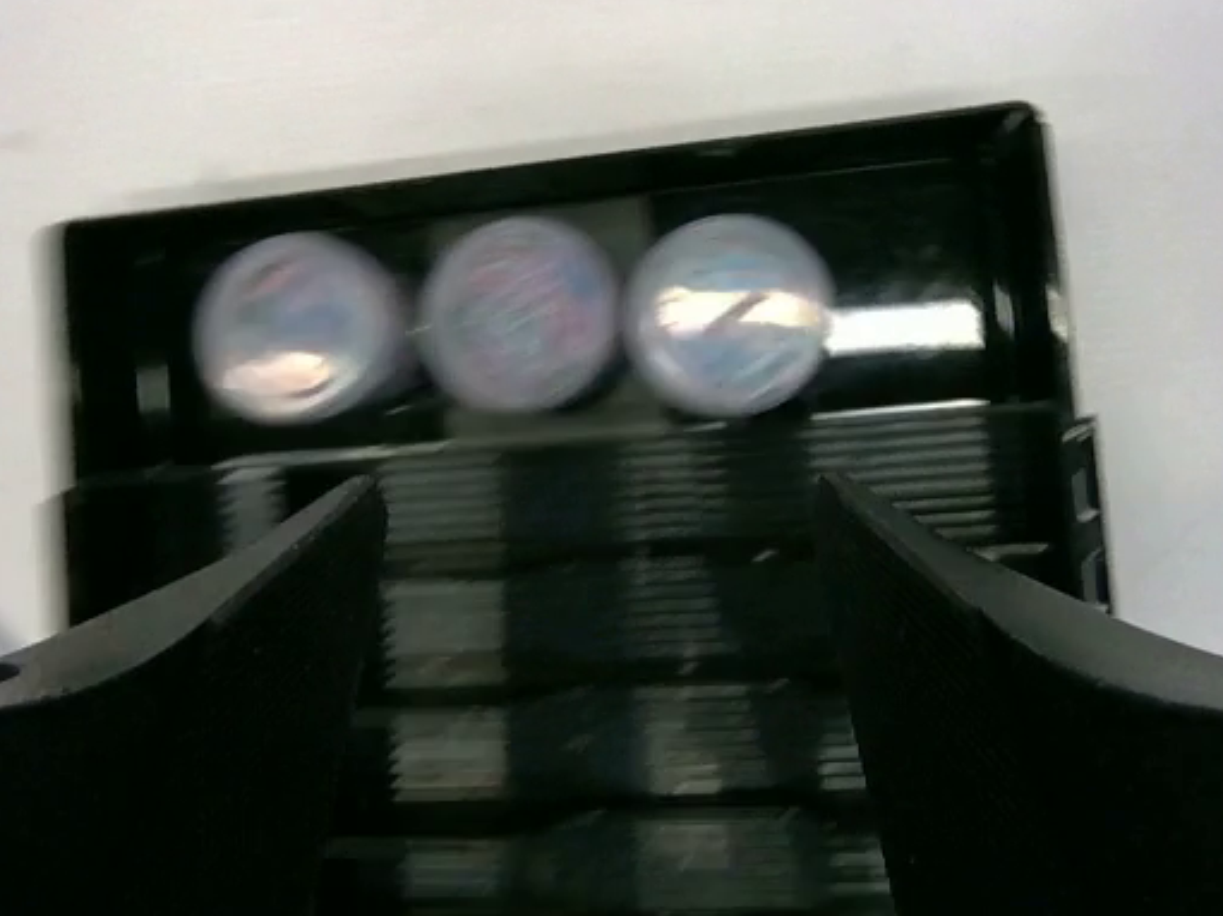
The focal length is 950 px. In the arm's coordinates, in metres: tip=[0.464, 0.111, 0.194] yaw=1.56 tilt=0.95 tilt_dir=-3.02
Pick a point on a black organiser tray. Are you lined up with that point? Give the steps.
Black organiser tray: at (600, 727)
Spot straight below the gripper: (695, 448)
Offset right in the picture ≈ -0.033 m
Offset up in the picture ≈ -0.096 m
Picture right, in the arm's axes = (cos(yaw), sin(yaw)) = (cos(1.56), sin(1.56)) = (0.011, 1.000)
Picture up, in the arm's axes = (-sin(yaw), cos(yaw)) = (-1.000, 0.011)
Move = offset right × picture right + offset up × picture up = -0.033 × (0.011, 1.000) + (-0.096) × (-1.000, 0.011) = (0.096, -0.034) m
Goal = tip + move = (0.464, 0.111) + (0.096, -0.034) = (0.560, 0.077) m
Distance to move = √(0.096² + (-0.034)²) = 0.102 m
Lined up (within 0.02 m)? 0.102 ≥ 0.02, so no
